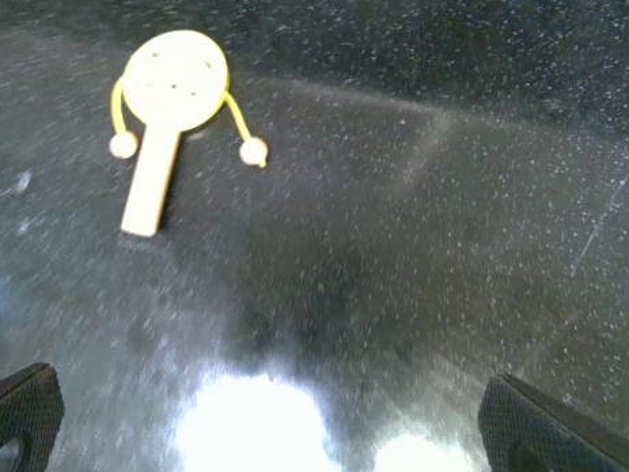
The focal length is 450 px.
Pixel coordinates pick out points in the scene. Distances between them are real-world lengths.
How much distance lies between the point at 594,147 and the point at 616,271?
0.054 metres

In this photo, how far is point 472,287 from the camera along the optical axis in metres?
0.198

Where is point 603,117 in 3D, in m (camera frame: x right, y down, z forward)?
(0.125, -0.051, 0.206)

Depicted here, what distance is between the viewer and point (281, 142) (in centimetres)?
20.7

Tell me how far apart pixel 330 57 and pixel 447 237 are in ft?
0.324

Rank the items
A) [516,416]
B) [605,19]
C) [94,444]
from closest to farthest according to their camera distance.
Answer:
[516,416] → [94,444] → [605,19]

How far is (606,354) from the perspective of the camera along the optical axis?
0.194 metres

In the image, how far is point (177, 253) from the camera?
20.1cm

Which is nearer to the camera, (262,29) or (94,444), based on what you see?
(94,444)

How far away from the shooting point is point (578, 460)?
7.1cm

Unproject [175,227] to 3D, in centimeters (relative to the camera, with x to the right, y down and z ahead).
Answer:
(-6.5, -0.4, 20.2)

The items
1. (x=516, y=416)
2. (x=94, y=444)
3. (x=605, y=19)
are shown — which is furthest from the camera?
(x=605, y=19)

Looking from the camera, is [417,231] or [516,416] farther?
[417,231]

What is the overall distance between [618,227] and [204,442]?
0.199 meters

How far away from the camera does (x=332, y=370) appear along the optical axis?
0.191 meters

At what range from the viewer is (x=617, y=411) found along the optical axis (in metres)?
0.190

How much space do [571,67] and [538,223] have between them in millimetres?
71

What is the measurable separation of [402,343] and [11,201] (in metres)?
0.198

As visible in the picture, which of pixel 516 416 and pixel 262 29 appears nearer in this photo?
pixel 516 416

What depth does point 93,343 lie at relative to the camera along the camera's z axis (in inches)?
7.65

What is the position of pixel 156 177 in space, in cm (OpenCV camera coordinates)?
(-7.0, -2.6, 19.1)

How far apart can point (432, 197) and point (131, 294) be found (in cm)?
14.3

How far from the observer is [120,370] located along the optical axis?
19.2 centimetres
